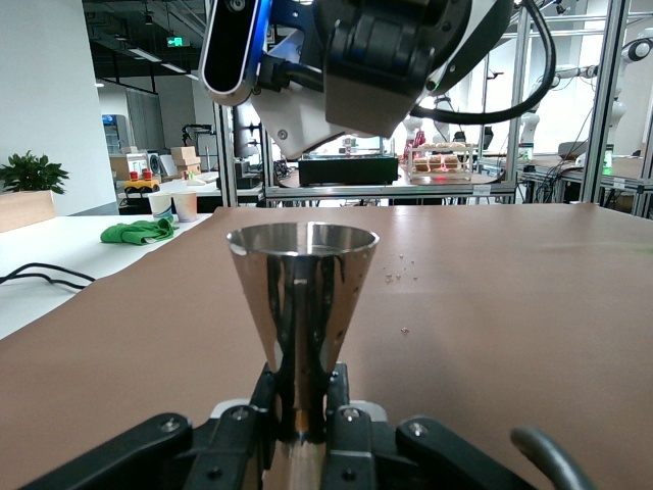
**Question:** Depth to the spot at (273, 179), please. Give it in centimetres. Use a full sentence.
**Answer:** The spot at (273, 179) is at a depth of 199.7 cm.

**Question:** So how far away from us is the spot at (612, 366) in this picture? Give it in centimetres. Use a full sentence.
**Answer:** In camera coordinates, the spot at (612, 366) has a depth of 37.6 cm.

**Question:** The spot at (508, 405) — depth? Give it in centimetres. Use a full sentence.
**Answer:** The estimated depth of the spot at (508, 405) from the camera is 32.8 cm.

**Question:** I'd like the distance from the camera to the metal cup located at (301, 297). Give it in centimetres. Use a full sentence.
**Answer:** From where the picture was taken, the metal cup located at (301, 297) is about 11.1 cm away.

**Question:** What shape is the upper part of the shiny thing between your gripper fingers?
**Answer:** A cone, wider at the top

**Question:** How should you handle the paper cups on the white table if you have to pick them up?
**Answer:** Grip them gently around the sides and keep them upright, so they don't get crushed or spill.

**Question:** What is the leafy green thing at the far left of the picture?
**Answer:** A plant

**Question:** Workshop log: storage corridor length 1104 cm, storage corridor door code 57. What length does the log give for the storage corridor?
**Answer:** The log gives the storage corridor's length as 1104 cm.

